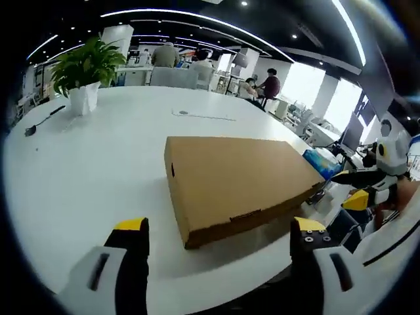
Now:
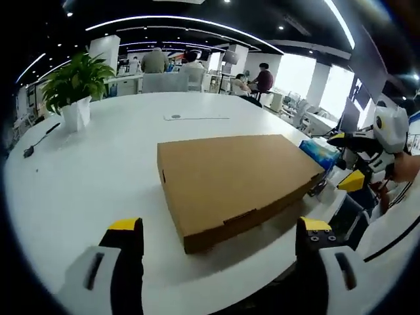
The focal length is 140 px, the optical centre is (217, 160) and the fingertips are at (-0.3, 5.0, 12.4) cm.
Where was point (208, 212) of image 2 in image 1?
[213, 209]
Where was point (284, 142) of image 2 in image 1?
[288, 149]
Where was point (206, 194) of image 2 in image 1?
[215, 191]
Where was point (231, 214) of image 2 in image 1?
[237, 212]
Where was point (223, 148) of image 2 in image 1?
[233, 148]
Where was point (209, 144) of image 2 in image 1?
[220, 142]
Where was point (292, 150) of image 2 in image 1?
[295, 158]
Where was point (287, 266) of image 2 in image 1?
[281, 268]
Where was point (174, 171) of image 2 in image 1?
[183, 166]
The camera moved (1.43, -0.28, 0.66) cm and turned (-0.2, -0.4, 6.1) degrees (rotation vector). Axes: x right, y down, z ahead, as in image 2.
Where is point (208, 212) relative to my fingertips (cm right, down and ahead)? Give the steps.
In image 1: (213, 209)
Lens distortion: too large to triangulate
Depth by eye: about 12.8 cm
Right of the camera: about -0.9 cm
Down from the camera: about 5.0 cm
From the fingertips = (right, down, depth) - fingertips = (-0.9, 5.0, 12.8) - (-0.3, 5.0, 12.4) = (-0.6, 0.0, 0.4) cm
Between the fingers? yes
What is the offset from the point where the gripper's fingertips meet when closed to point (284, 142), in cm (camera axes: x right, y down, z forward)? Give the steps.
In image 1: (288, 149)
Lens distortion: small
Without the rotation = (288, 149) rotated by (0.2, 0.4, -6.1) degrees = (288, 141)
Disparity in x = 288 - 284 = 4 px, too small to triangulate
Depth by eye: about 29.6 cm
Right of the camera: about 15.7 cm
Down from the camera: about -4.2 cm
From the fingertips = (right, down, depth) - fingertips = (15.7, -4.2, 29.6) - (-0.3, 5.0, 12.4) = (16.0, -9.2, 17.2) cm
Between the fingers? no
